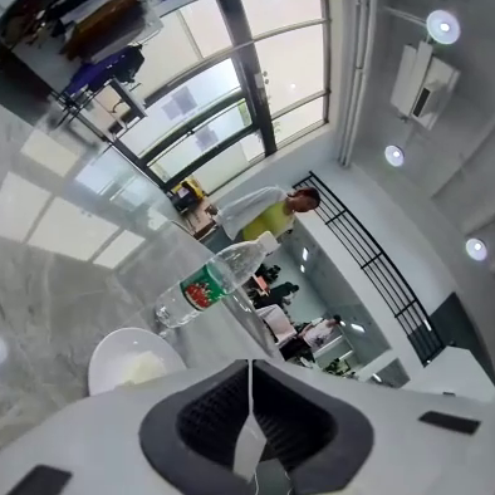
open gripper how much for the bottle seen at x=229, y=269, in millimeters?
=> 61 millimeters
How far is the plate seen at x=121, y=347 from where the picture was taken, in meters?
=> 0.204 meters
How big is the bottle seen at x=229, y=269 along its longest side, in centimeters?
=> 24.1 centimeters
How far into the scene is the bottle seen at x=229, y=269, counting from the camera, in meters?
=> 0.301 meters
